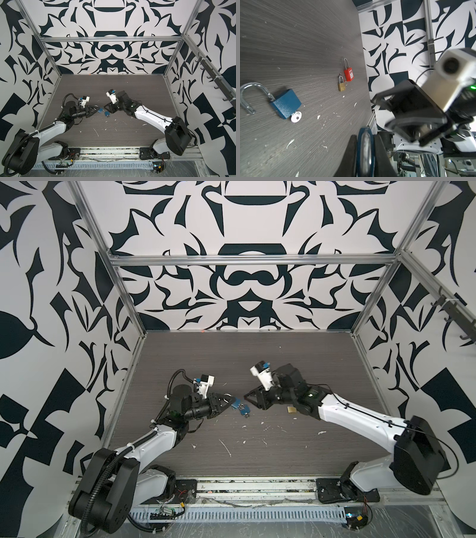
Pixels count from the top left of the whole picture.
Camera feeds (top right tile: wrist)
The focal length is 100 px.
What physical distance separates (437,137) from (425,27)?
72.1 centimetres

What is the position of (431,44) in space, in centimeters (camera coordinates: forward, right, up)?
(59.9, 47.3, 26.5)

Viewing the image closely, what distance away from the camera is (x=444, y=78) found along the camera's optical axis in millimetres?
138

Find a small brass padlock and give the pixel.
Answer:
(341, 86)

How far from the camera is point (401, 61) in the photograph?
2.277 feet

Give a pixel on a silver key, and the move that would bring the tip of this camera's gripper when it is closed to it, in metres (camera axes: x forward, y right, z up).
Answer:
[296,117], offset (0.103, -0.122, -0.004)

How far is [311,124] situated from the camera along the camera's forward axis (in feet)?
0.777

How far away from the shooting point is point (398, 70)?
0.708 metres

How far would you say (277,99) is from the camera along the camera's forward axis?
16.5cm

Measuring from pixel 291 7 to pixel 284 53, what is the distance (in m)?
0.101

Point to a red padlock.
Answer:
(349, 74)

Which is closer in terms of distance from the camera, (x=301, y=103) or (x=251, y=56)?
(x=251, y=56)

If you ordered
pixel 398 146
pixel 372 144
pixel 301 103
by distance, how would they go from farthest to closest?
pixel 398 146 > pixel 301 103 > pixel 372 144

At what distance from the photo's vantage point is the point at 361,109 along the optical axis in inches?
22.13

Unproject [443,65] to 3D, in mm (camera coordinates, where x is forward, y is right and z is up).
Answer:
(135, 126, 32)

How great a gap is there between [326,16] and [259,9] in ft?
0.659

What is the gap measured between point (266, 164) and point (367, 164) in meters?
0.179

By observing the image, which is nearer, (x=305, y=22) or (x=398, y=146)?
(x=305, y=22)

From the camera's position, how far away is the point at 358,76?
1.873 ft

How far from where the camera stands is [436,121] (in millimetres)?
126
